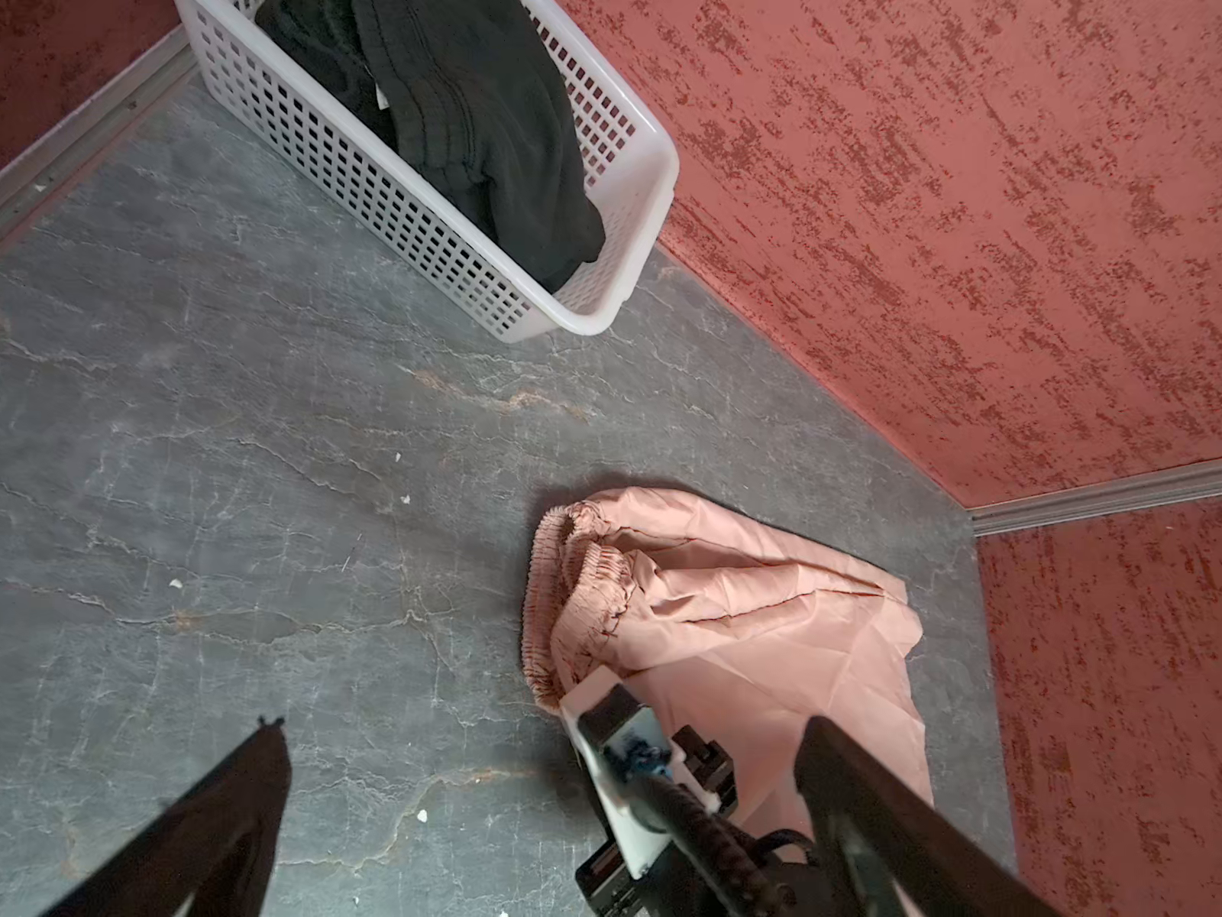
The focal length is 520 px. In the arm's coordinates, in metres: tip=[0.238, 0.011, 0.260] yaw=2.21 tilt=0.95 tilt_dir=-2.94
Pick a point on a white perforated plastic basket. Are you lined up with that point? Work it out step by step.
White perforated plastic basket: pixel (409, 199)
Where the gripper would land if it went straight down: (311, 696)
Gap right in the picture ≈ 0.007 m
Gap up in the picture ≈ 0.279 m
Picture right, in the arm's axes = (cos(yaw), sin(yaw)) = (cos(2.21), sin(2.21)) = (-0.597, 0.803)
Picture up, in the arm's axes = (-sin(yaw), cos(yaw)) = (-0.803, -0.597)
Move = gap right · picture right + gap up · picture up = 0.007 · (-0.597, 0.803) + 0.279 · (-0.803, -0.597) = (-0.228, -0.161) m
Target = tip + move = (0.238, 0.011) + (-0.228, -0.161) = (0.010, -0.150) m
Distance to move = √((-0.228)² + (-0.161)²) = 0.279 m
Lined up (within 0.02 m)? 0.279 ≥ 0.02, so no
